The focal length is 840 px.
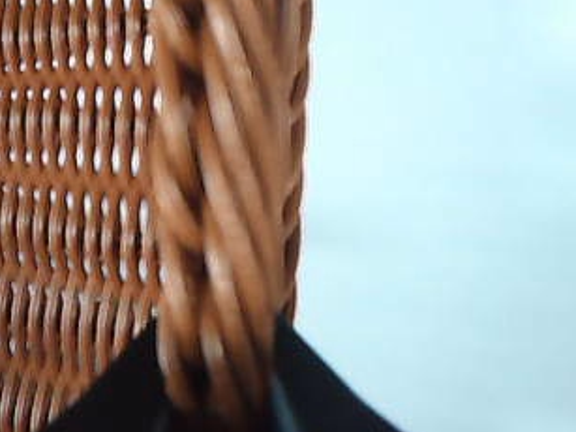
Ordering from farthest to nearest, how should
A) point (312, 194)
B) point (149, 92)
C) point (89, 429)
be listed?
point (312, 194)
point (149, 92)
point (89, 429)

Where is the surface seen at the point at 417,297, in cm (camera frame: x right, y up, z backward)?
(4.5, -2.8, -30.3)

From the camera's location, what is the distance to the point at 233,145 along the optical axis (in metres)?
0.098

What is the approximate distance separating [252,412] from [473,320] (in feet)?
0.655

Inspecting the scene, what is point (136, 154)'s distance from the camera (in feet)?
0.639

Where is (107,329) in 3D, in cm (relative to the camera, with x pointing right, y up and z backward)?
(-4.1, -2.6, -19.4)

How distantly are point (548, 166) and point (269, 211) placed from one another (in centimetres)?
21.4

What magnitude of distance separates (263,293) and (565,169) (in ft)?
0.705

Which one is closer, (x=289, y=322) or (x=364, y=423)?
(x=364, y=423)

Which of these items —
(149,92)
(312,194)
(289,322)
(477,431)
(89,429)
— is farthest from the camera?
(312,194)

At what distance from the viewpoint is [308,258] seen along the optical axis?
32.2 centimetres

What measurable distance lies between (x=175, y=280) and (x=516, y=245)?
0.215 metres

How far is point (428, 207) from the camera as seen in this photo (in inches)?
12.18

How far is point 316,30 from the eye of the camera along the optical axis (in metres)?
0.343

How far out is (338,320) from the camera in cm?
31.2

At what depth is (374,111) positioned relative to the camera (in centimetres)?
32.6

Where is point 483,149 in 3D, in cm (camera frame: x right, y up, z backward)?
(6.9, 2.4, -30.6)

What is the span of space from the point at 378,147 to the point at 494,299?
70 mm

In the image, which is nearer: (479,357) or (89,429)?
(89,429)

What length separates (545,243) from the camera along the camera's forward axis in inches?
11.45

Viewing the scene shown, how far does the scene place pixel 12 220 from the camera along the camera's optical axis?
214mm

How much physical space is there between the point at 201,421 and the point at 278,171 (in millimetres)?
31

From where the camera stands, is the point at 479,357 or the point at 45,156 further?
the point at 479,357
